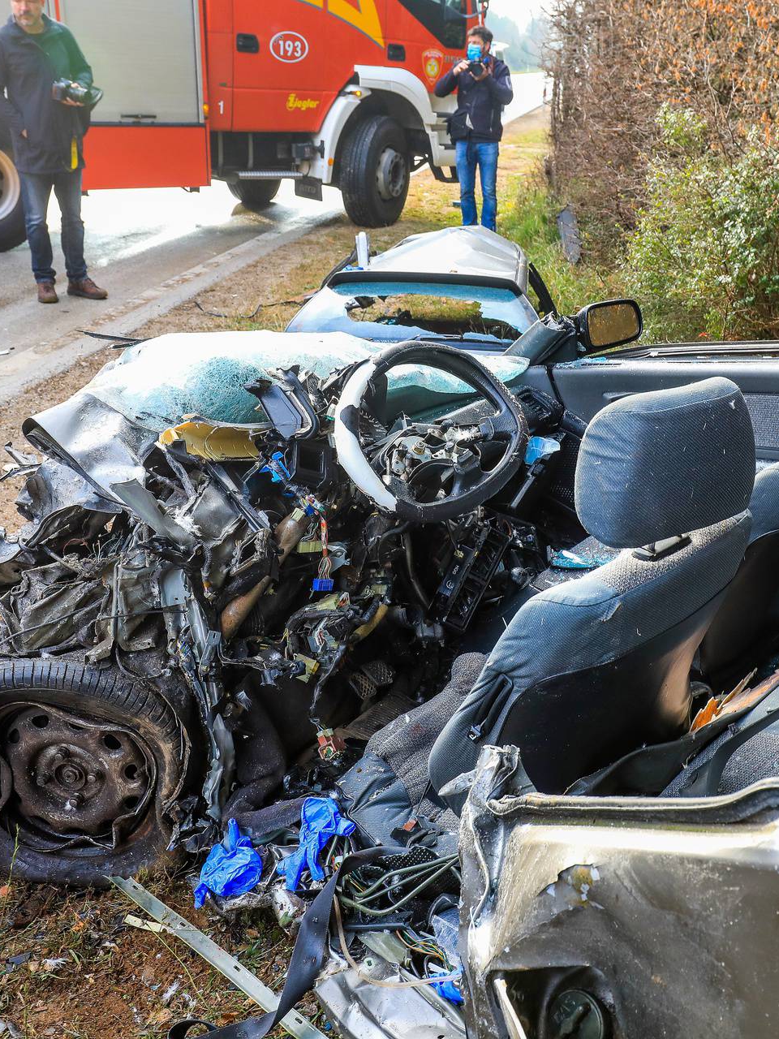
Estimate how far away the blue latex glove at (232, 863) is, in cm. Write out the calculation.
Endpoints: (238, 826), (195, 908)
True size ≈ 23.3 cm
Apparent size = √((238 - 195)² + (908 - 826)²) = 93 px
Focal length ≈ 1030 px
Distance = focal length · true size / apparent size = 1030 · 23.3 / 93 = 258.1 cm
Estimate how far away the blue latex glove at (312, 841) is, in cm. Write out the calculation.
Endpoints: (331, 797), (291, 891)
True size ≈ 25.3 cm
Apparent size = √((331 - 291)² + (891 - 797)²) = 102 px
Distance = focal length · true size / apparent size = 1030 · 25.3 / 102 = 255.5 cm
